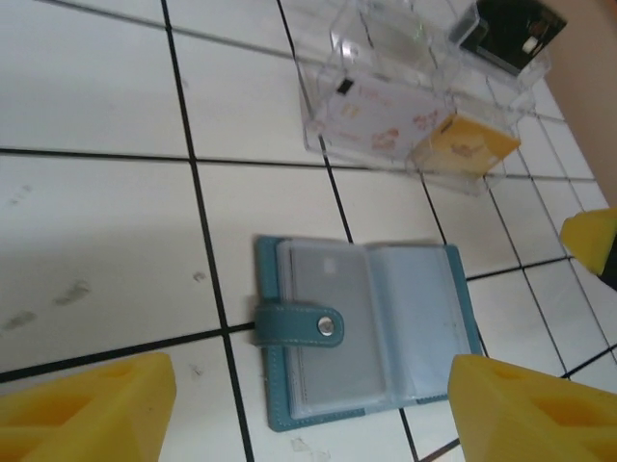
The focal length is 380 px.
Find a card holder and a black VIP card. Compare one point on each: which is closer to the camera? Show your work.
Card holder: pixel (395, 305), depth ≈ 24.3 cm
Black VIP card: pixel (515, 29), depth ≈ 30.0 cm
Depths: 24.3 < 30.0
Answer: card holder
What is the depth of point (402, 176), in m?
0.318
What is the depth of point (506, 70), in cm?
33.0
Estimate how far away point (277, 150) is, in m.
0.258
